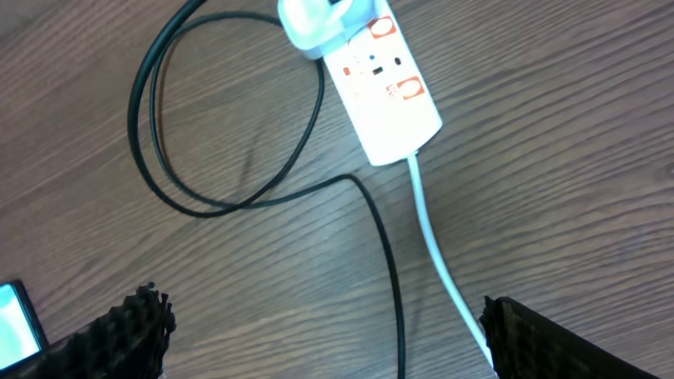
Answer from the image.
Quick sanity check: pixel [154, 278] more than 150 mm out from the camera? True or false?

True

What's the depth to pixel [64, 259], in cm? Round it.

36

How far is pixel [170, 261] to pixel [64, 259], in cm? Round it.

13

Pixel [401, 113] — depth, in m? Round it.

0.27

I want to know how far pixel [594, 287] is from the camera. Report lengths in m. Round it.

0.28

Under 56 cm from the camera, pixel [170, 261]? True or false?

True

